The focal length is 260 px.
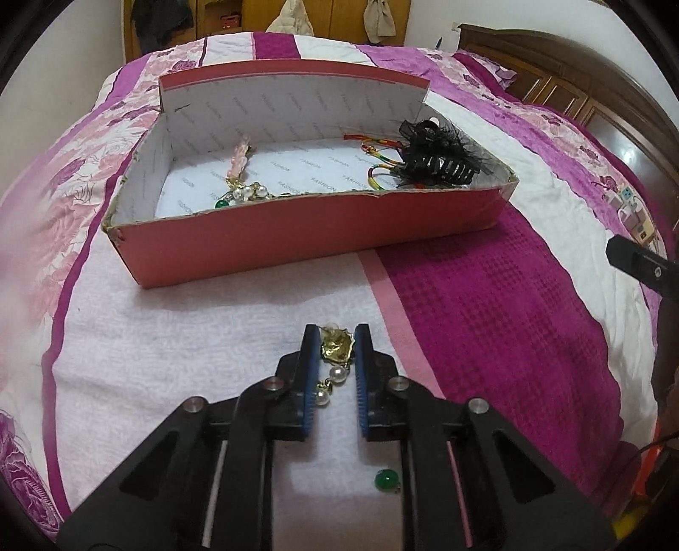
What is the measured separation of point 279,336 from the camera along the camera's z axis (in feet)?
0.374

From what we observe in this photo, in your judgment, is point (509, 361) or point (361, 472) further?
point (509, 361)

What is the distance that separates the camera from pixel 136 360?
93 millimetres

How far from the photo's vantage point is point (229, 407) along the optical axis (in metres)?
0.067

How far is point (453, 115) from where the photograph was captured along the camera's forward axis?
41.0 cm

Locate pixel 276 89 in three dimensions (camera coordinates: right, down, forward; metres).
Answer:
(-0.053, -0.165, 0.191)

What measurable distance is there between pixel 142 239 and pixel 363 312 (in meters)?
0.110

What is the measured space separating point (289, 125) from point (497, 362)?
26.0 cm

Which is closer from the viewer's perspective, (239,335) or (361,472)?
(361,472)

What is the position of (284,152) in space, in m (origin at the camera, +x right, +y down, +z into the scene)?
(-0.046, -0.109, 0.220)

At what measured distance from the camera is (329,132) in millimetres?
249

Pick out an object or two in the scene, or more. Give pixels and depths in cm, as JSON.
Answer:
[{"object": "bedspread", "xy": [169, 360], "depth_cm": 9.7}, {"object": "red box", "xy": [306, 242], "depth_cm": 12.9}]

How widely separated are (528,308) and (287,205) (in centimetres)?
16.2

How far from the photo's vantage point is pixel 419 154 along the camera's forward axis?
7.11 inches

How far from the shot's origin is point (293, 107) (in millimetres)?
213

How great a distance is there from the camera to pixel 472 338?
12.2 cm

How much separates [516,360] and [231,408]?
0.466ft

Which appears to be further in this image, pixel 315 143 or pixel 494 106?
pixel 494 106
